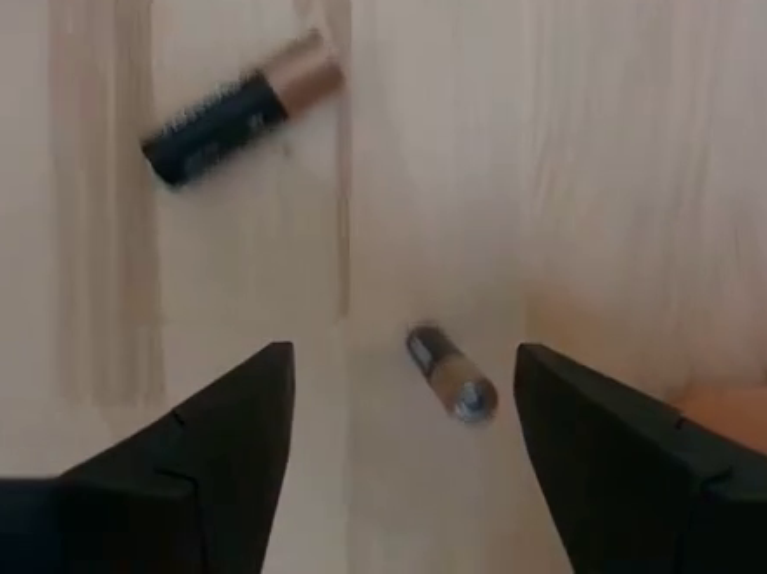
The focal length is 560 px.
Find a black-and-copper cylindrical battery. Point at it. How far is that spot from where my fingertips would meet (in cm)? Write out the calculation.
Where the fingertips would meet: pixel (412, 360), depth ≈ 10.9 cm
Black-and-copper cylindrical battery: pixel (246, 110), depth ≈ 12.4 cm
Ahead = object depth − fingertip depth = 12.4 − 10.9 = 1.5 cm
Right of the fingertips ≈ -3.5 cm
Down from the fingertips ≈ -5.2 cm
Straight-line distance = √(ahead² + right² + down²) = √(1.5² + (-3.5)² + (-5.2)²) = 6.4 cm
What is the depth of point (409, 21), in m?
0.135
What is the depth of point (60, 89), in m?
0.132
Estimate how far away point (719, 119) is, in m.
0.143
